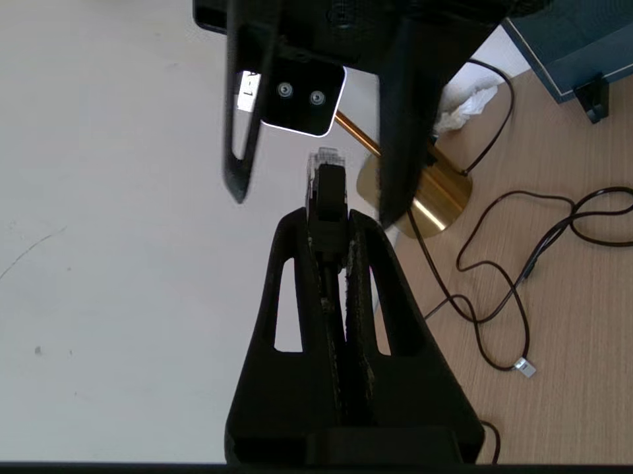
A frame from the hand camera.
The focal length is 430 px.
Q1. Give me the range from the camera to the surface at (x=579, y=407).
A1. About 339 millimeters.

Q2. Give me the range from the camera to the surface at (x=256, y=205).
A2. About 520 millimeters.

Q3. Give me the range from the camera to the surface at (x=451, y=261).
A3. About 536 millimeters.

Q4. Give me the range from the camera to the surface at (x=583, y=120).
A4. About 516 millimeters.

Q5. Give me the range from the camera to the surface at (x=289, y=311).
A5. About 516 millimeters.

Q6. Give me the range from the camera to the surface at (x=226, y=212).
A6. About 493 millimeters.

